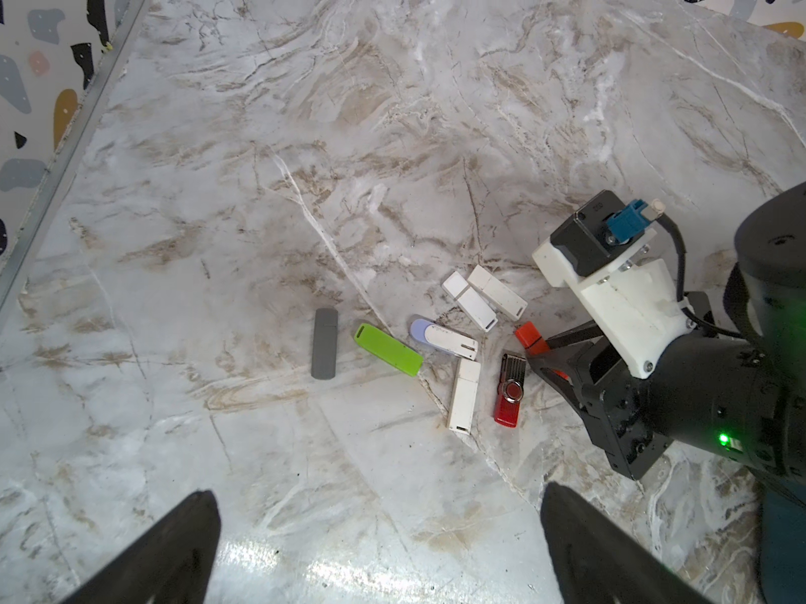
how far ahead of the gripper tips is the lime-green usb flash drive at column 371, row 338 along its axis
In mm, please. Use a full sentence.
Looking down the gripper's axis, the fingertips are behind the lime-green usb flash drive at column 371, row 338 by 173 millimeters.

Does the hand's line of travel pass the lime-green usb flash drive at column 371, row 338 at a distance of 37 millimeters or less?
nope

